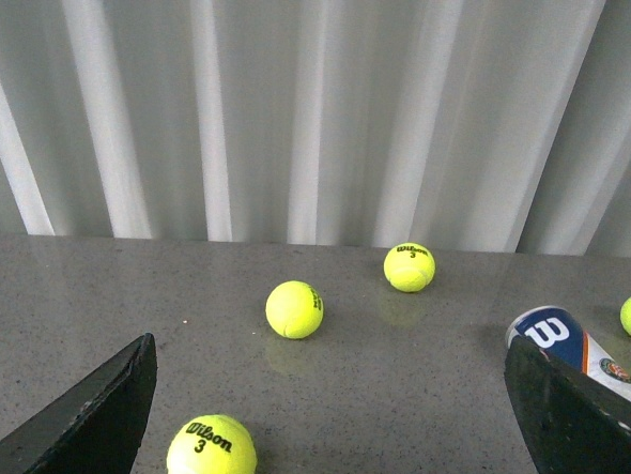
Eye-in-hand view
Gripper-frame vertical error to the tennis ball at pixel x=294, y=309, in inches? down by 8.4 inches
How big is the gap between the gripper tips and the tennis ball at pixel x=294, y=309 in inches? 14.7 inches
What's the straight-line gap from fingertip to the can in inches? 15.0 inches
